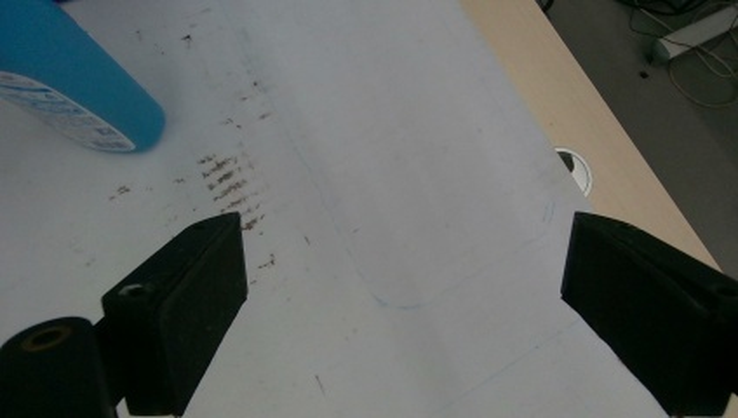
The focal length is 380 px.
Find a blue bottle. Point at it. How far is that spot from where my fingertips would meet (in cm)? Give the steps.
Where the fingertips would meet: at (398, 230), depth ≈ 11.2 cm
Blue bottle: at (65, 82), depth ≈ 21.3 cm
Forward = object depth - fingertip depth = 21.3 - 11.2 = 10.1 cm
Right of the fingertips ≈ -18.1 cm
Down from the fingertips ≈ -7.8 cm
Total distance = √(forward² + right² + down²) = √(10.1² + (-18.1)² + (-7.8)²) = 22.1 cm
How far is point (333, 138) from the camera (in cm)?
32.2
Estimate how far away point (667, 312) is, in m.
0.07
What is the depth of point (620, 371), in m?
0.30
